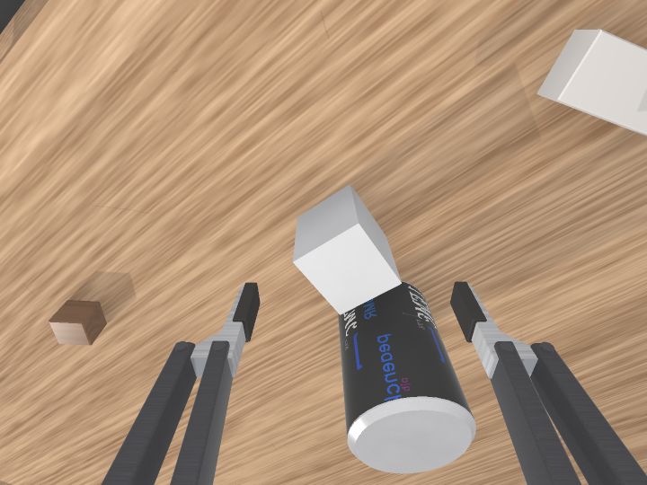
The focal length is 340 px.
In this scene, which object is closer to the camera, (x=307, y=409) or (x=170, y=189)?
(x=170, y=189)

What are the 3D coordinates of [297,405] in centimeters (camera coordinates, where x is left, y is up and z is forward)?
(2.7, -16.9, 35.6)

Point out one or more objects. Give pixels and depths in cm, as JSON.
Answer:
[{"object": "block", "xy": [344, 251], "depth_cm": 19.1}, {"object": "can", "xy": [401, 386], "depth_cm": 18.6}, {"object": "box", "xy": [601, 78], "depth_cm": 17.8}]

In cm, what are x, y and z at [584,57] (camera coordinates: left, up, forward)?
(-13.2, 9.4, 17.3)

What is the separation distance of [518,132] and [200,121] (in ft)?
0.64

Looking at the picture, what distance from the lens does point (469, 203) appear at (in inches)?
9.38

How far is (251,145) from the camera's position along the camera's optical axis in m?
0.21

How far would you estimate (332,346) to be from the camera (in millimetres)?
311

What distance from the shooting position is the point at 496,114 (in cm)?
20.7

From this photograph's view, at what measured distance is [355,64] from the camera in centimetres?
19.2

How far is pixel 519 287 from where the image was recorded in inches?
10.96

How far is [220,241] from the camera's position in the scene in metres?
0.25

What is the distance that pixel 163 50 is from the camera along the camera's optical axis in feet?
0.61

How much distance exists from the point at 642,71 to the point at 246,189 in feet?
0.75

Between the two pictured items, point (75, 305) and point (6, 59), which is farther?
point (75, 305)

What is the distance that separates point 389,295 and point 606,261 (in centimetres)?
17.3

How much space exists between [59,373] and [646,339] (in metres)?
0.55

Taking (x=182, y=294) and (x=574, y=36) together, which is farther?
(x=182, y=294)
